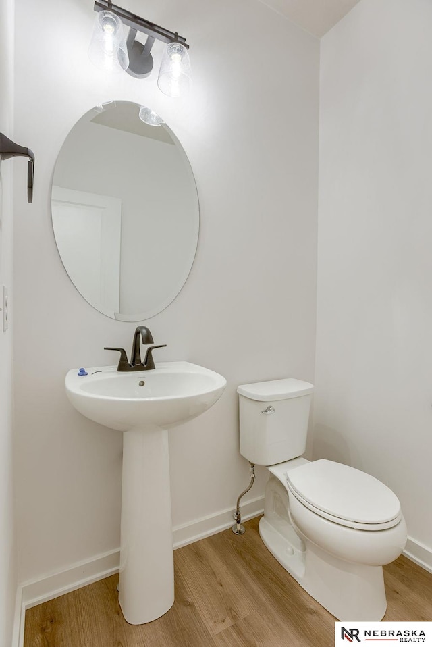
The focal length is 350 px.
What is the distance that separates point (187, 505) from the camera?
1.67 meters

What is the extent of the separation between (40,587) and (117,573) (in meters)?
0.30

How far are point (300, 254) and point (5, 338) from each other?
152 centimetres

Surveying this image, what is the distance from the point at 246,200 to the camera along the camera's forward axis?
5.84 feet

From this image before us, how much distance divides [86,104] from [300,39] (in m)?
1.34

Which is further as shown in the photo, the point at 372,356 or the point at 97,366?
the point at 372,356

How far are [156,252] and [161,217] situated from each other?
16cm

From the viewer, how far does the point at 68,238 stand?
1339 mm

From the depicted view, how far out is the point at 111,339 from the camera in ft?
4.74

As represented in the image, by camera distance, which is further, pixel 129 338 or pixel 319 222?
pixel 319 222

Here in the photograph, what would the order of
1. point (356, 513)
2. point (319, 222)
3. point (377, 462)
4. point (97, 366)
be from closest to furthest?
point (356, 513)
point (97, 366)
point (377, 462)
point (319, 222)

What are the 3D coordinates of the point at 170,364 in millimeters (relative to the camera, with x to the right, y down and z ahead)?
(-199, 179, 1541)

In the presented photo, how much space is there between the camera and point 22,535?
4.25ft

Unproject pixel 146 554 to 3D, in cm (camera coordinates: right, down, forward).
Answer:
(-25, 81, 125)

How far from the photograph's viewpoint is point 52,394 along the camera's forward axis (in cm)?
134

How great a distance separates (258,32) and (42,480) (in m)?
2.29

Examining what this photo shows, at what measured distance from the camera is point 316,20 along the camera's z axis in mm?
1896

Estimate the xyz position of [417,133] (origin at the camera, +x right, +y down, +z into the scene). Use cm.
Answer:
(88, -83, 154)

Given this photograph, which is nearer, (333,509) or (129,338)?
(333,509)

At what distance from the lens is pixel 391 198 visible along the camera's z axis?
166cm

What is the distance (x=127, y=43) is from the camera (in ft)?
4.61

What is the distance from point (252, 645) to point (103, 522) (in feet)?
2.29

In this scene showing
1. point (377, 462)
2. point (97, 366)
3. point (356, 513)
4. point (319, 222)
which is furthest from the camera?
point (319, 222)
